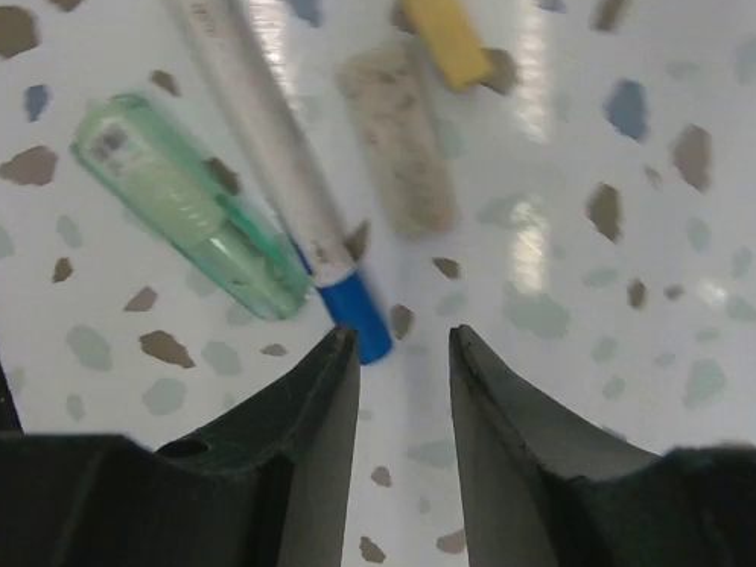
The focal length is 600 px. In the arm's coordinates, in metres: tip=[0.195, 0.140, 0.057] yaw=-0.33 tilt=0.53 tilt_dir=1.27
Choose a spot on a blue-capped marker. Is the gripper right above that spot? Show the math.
Blue-capped marker: pixel (256, 120)
Going straight down, the gripper lands at: (406, 265)
Gap right in the image ≈ -0.043 m
Gap up in the image ≈ 0.049 m
Image right, in the arm's axes = (cos(yaw), sin(yaw)) = (cos(-0.33), sin(-0.33)) = (0.946, -0.324)
Image up, in the arm's axes = (-sin(yaw), cos(yaw)) = (0.324, 0.946)
Move = gap right × image right + gap up × image up = -0.043 × (0.946, -0.324) + 0.049 × (0.324, 0.946) = (-0.025, 0.060) m
Target = tip + move = (0.195, 0.140) + (-0.025, 0.060) = (0.170, 0.200) m
Length of the move = √((-0.025)² + 0.060²) = 0.065 m
Lined up (within 0.02 m)? 0.065 ≥ 0.02, so no
